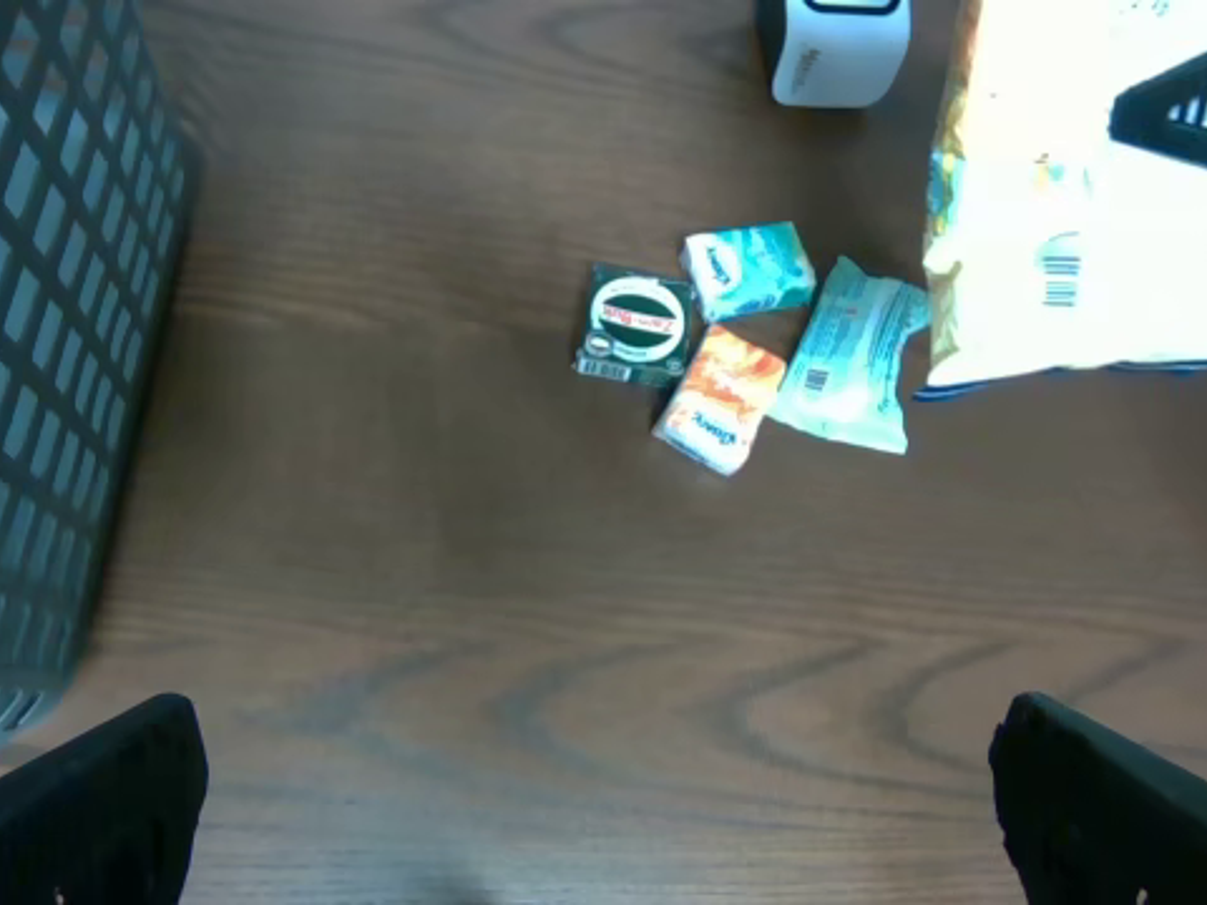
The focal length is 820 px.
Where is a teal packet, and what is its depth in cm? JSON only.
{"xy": [750, 267], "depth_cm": 49.5}
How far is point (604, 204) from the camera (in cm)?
53.2
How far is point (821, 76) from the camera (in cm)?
55.9
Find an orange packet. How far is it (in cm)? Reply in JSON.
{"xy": [722, 400], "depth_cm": 46.3}
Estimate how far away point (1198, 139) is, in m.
0.25
